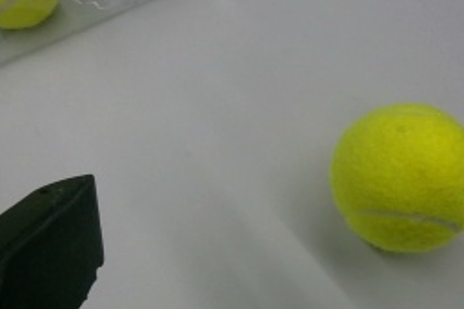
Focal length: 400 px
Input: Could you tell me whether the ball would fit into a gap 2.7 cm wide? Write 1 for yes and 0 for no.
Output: 0
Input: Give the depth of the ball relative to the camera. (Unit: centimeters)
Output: 14.8 cm
